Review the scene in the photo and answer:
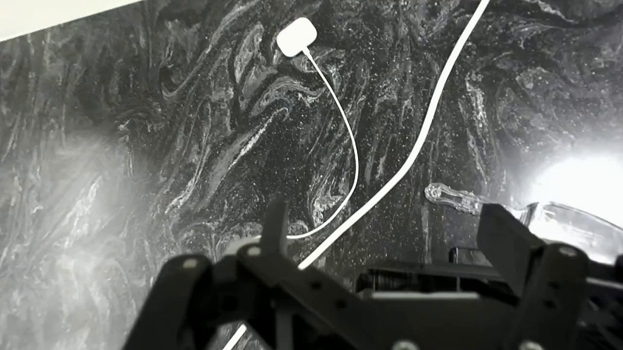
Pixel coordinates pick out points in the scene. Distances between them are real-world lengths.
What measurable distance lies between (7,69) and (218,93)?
0.565 metres

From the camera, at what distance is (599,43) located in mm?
419

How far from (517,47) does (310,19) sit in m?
0.293

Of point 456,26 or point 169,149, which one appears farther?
point 169,149

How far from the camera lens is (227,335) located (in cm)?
50.3

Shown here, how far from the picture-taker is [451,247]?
1.404 feet

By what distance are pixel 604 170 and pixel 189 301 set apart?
18.31 inches

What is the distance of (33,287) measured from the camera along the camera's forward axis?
2.120 ft

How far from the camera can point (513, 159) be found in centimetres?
42.5

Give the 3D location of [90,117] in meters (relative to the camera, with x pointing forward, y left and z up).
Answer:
(0.673, 0.422, 0.110)

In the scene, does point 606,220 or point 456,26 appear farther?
point 456,26

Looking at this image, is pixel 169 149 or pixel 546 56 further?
pixel 169 149

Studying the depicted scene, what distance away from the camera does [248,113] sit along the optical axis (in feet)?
1.832

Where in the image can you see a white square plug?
(296, 38)

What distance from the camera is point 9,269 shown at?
67.6 cm

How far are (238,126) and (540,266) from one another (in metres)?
0.506

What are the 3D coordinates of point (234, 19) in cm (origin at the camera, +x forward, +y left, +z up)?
(60.3, 13.5, 26.4)

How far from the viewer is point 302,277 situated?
0.309 ft
